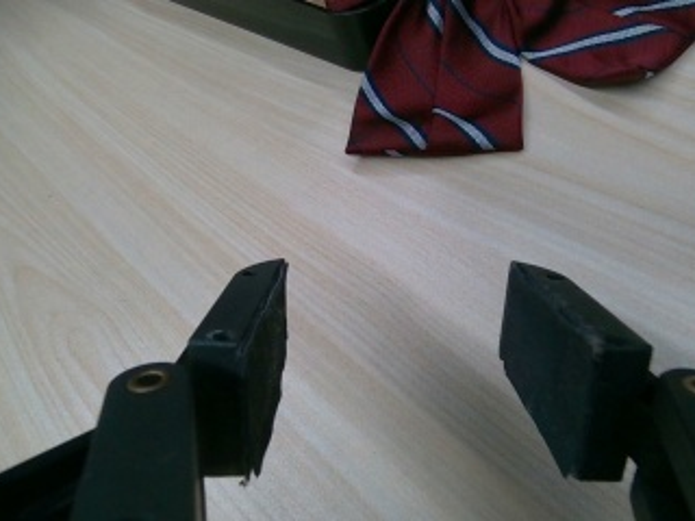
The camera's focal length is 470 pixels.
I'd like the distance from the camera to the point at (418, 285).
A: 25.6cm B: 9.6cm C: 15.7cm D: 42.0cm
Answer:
C
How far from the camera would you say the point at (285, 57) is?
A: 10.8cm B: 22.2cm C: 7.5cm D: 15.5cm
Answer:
B
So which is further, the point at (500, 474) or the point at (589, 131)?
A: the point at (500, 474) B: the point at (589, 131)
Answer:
B
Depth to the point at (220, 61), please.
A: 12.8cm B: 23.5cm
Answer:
B
